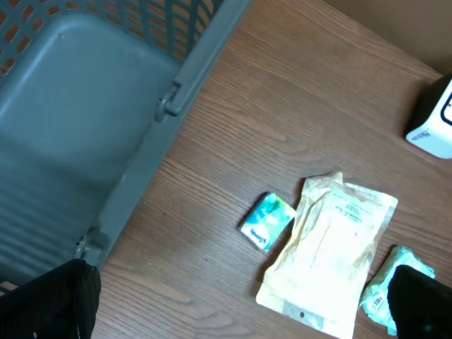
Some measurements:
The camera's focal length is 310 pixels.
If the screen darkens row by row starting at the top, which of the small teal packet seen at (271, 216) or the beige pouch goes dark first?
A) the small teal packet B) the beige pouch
A)
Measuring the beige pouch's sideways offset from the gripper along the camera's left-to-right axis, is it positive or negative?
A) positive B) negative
A)
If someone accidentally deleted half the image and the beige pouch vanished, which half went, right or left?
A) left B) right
B)
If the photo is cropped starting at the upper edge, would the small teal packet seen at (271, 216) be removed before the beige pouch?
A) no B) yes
B)
